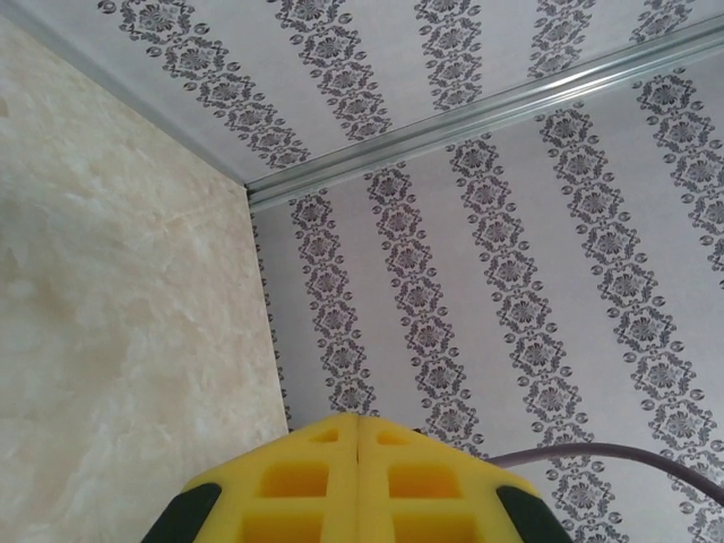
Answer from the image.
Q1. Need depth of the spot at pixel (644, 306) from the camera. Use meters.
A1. 0.571 m, roughly.

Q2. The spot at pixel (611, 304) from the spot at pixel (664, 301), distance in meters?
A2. approx 0.062 m

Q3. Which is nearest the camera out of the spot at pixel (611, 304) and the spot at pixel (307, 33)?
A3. The spot at pixel (307, 33) is nearer the lens.

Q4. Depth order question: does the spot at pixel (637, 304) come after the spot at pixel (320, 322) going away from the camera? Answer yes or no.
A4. no

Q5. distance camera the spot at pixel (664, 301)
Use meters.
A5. 0.566 m or so.

